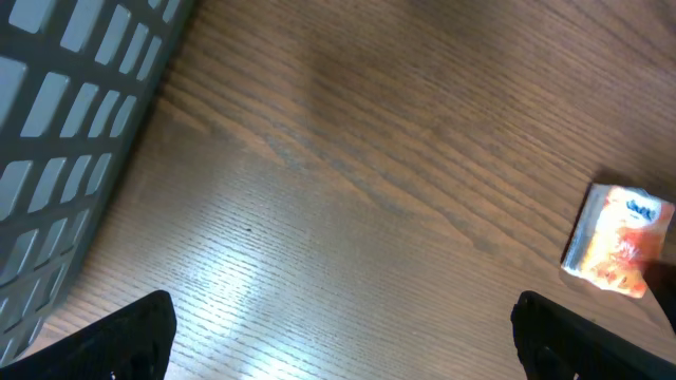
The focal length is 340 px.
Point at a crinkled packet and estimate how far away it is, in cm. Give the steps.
Location: (625, 216)
Edges: (600, 287), (637, 189)
Size in pixels = √((637 − 600)² + (287 − 189)²) = 105 px
True size ≈ 7.9 cm
Depth = focal length × true size / size in pixels = 340 × 7.9 / 105 = 25.6 cm
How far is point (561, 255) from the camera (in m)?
0.282
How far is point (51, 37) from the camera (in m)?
0.115
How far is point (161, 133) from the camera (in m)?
0.247
